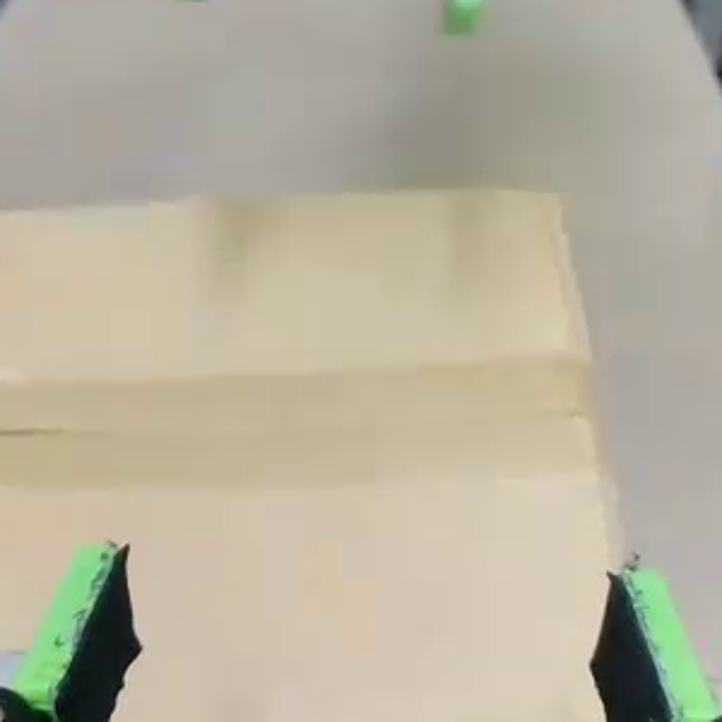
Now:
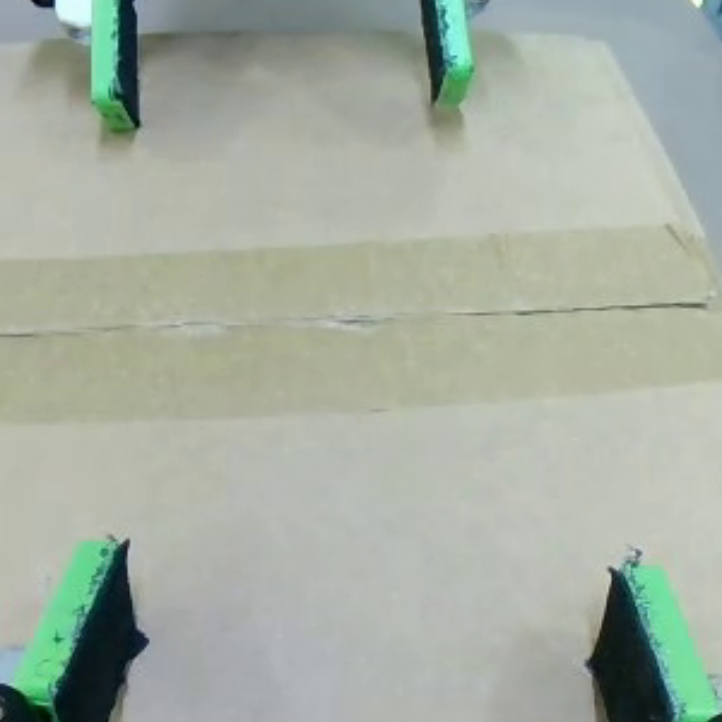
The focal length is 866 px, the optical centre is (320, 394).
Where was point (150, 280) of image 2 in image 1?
[239, 398]
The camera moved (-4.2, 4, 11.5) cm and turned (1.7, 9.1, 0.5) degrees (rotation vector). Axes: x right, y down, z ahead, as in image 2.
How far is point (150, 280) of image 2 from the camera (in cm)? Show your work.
In image 1: (239, 398)
Lens distortion: small
Corrected for the turn = (239, 398) rotated by (-1.7, -9.1, -0.5) degrees = (97, 426)
Shift in y = 426 - 280 = 146 px
Pixels from centre = 426 - 394 = 32 px
Depth = (focal length × move down - pixels from centre × move ahead) / shift = (866 × 4 - 32 × 11.5) / 146 = (3464 - 368) / 146 = 3096 / 146 = 21.2 cm
